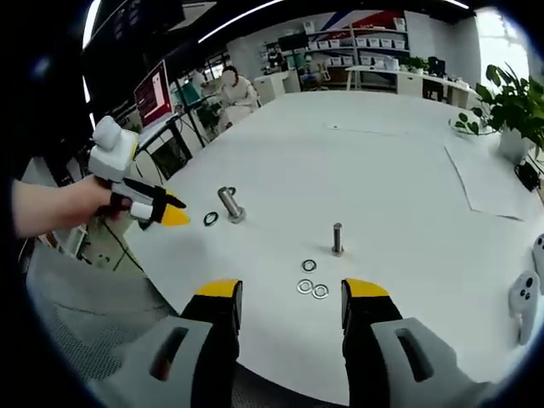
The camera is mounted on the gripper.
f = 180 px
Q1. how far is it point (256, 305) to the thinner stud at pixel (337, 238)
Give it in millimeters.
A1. about 133 mm

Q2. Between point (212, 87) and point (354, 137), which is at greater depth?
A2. point (212, 87)

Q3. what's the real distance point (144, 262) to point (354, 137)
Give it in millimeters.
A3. about 607 mm

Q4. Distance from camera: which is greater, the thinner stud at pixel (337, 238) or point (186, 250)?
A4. point (186, 250)

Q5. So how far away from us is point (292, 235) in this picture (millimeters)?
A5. about 267 mm

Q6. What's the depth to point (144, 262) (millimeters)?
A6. about 296 mm

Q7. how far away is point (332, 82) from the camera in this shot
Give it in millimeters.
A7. about 3865 mm

